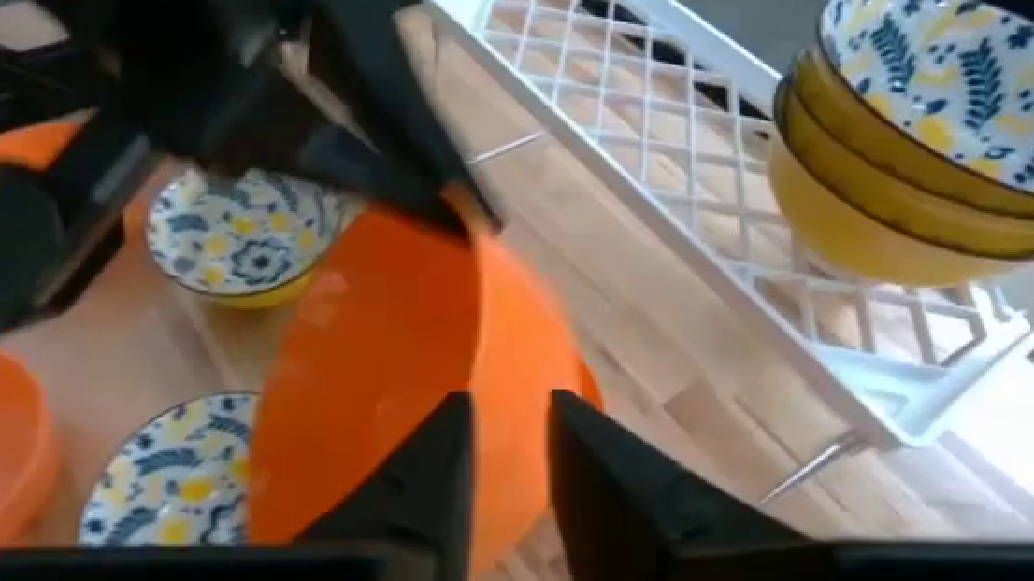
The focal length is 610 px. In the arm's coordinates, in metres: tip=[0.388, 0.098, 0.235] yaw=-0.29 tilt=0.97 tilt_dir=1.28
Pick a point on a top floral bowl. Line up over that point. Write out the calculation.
Top floral bowl: at (935, 56)
Where the gripper would land: (506, 474)
Offset right in the picture ≈ 0.192 m
Offset up in the picture ≈ 0.190 m
Picture right, in the arm's axes = (cos(yaw), sin(yaw)) = (cos(-0.29), sin(-0.29)) = (0.958, -0.286)
Picture up, in the arm's axes = (-sin(yaw), cos(yaw)) = (0.286, 0.958)
Move = offset right * picture right + offset up * picture up = 0.192 * (0.958, -0.286) + 0.190 * (0.286, 0.958) = (0.238, 0.127) m
New position = tip + move = (0.388, 0.098) + (0.238, 0.127) = (0.626, 0.225) m
Length of the move = sqrt(0.238^2 + 0.127^2) = 0.270 m
Lined up already (within 0.02 m)? 0.270 >= 0.02, so no
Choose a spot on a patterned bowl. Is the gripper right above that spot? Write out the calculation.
Patterned bowl: at (242, 236)
Where the gripper would land: (506, 474)
Offset right in the picture ≈ -0.165 m
Offset up in the picture ≈ 0.242 m
Picture right, in the arm's axes = (cos(yaw), sin(yaw)) = (cos(-0.29), sin(-0.29)) = (0.958, -0.286)
Picture up, in the arm's axes = (-sin(yaw), cos(yaw)) = (0.286, 0.958)
Move = offset right * picture right + offset up * picture up = -0.165 * (0.958, -0.286) + 0.242 * (0.286, 0.958) = (-0.089, 0.279) m
New position = tip + move = (0.388, 0.098) + (-0.089, 0.279) = (0.299, 0.377) m
Length of the move = sqrt((-0.089)^2 + 0.279^2) = 0.293 m
Lined up (within 0.02 m)? 0.293 >= 0.02, so no
